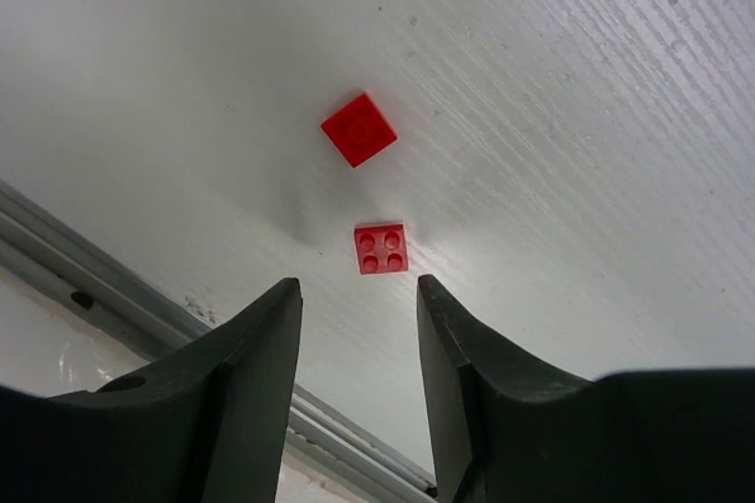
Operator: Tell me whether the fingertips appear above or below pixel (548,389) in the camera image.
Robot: Above.
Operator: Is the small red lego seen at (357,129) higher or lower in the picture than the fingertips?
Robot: Higher.
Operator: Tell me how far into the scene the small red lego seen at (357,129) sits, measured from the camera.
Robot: ~14.4 cm.
